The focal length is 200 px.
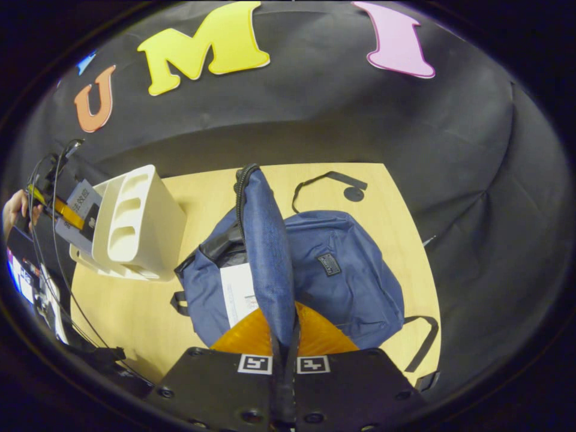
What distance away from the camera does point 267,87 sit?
0.368 metres

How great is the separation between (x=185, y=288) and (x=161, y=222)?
17.2cm

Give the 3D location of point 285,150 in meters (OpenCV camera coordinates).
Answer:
(-0.004, -0.214, 0.543)

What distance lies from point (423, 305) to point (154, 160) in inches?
35.04

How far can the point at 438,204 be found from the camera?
584 mm

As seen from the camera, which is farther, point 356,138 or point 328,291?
point 356,138

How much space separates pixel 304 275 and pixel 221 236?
0.629 ft

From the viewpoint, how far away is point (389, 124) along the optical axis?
1.411ft

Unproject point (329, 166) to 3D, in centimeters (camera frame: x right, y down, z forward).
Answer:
(12.6, -17.5, 58.3)

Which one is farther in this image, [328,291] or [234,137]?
[234,137]

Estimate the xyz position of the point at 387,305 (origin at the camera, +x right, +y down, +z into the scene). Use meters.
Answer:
(0.179, 0.172, 0.283)

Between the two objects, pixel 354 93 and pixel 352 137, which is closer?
pixel 354 93

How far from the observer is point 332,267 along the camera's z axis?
34.5 centimetres

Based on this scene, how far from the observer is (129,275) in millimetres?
401

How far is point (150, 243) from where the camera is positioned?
12.70 inches

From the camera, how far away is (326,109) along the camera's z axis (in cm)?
41.1

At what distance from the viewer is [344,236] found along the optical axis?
38.8 cm

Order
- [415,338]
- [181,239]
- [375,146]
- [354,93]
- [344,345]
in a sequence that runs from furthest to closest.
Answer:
[375,146] > [181,239] > [354,93] > [415,338] > [344,345]

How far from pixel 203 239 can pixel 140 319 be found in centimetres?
31.1

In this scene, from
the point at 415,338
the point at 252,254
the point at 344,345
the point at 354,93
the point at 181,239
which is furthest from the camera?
the point at 181,239

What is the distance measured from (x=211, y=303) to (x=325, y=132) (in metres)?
0.531

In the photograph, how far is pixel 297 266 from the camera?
357 mm

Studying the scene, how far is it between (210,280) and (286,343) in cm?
32.1
